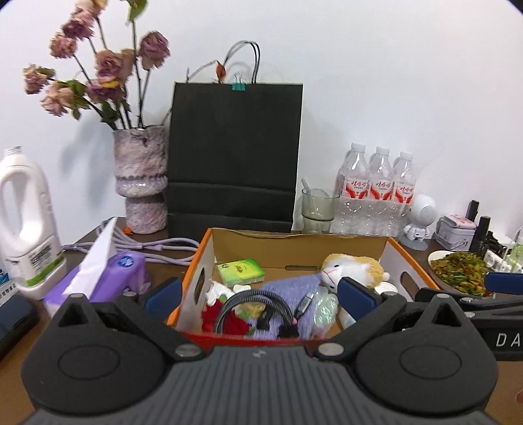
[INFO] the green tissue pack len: 7 centimeters
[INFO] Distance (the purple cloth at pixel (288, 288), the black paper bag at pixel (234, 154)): 27 centimeters
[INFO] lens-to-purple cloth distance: 31 centimeters
